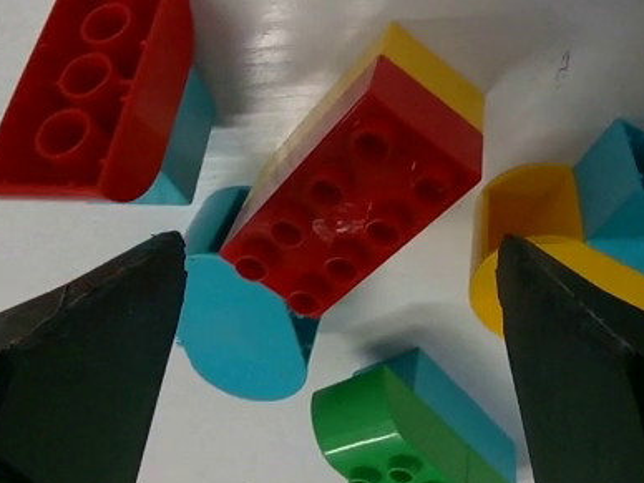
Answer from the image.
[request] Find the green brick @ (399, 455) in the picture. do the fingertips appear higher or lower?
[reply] Higher.
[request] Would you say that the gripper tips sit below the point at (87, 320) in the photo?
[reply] No.
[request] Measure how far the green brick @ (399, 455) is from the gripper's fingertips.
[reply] Roughly 3.5 in.
